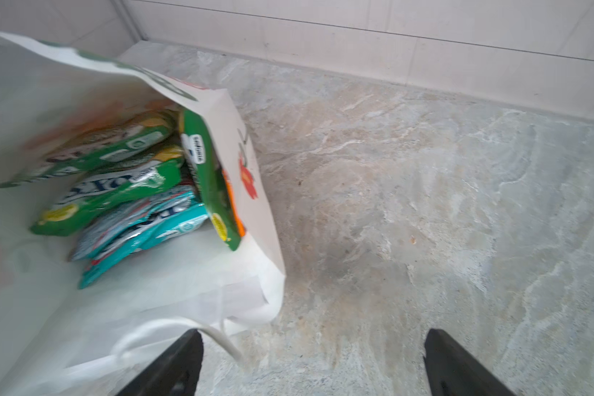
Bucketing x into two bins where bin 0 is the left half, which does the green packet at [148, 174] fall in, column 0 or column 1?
Column 0.
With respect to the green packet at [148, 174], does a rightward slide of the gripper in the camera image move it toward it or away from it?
Away from it.
